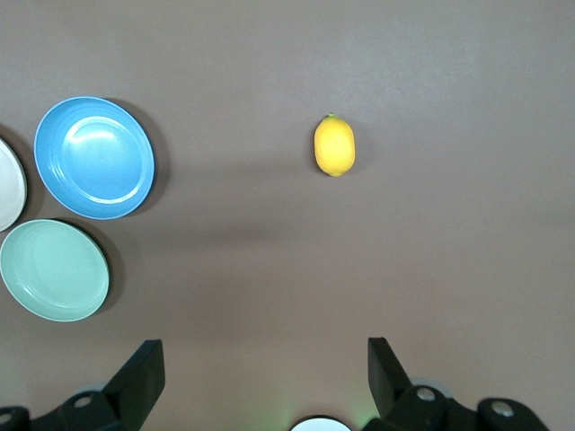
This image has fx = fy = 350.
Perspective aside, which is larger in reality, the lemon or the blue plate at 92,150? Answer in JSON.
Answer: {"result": "blue plate"}
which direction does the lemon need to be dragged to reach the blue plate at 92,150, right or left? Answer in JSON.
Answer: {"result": "left"}
